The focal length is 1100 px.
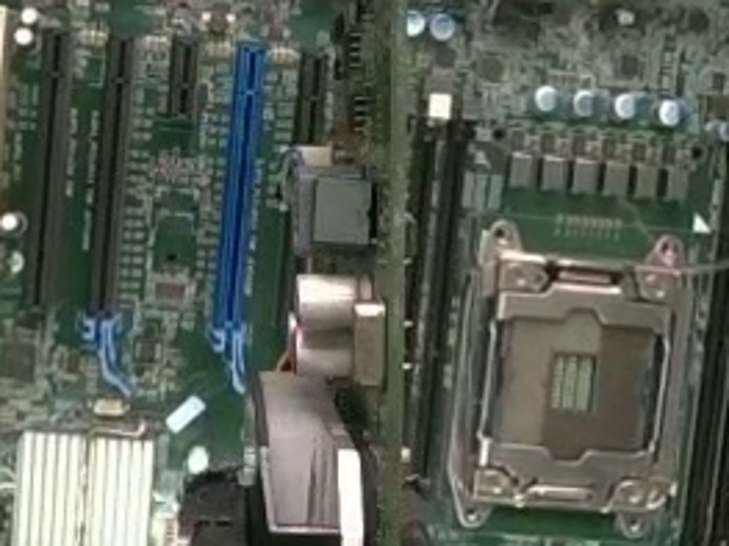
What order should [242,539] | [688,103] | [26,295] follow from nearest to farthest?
1. [242,539]
2. [26,295]
3. [688,103]

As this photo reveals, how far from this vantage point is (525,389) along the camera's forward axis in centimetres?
37.0

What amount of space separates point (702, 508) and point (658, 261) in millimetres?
85

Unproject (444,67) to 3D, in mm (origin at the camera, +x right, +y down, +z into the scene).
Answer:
(25, -67, 355)

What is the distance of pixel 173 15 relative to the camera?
340 mm

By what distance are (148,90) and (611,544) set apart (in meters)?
0.216

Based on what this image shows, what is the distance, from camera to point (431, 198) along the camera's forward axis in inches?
14.08

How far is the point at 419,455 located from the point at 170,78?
0.148 meters

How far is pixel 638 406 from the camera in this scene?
37.7 centimetres

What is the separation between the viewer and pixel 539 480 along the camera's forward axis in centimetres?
37.4

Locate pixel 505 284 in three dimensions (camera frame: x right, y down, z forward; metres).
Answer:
(0.045, 0.003, 0.365)

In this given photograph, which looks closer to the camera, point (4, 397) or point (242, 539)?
point (242, 539)

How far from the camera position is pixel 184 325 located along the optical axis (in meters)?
0.353

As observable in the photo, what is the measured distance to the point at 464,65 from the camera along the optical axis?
35.6 cm

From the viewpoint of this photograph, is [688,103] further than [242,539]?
Yes

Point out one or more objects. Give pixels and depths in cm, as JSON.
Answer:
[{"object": "card", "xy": [309, 494], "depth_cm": 12.6}]

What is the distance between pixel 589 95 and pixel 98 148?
158 mm

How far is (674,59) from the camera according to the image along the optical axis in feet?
1.202
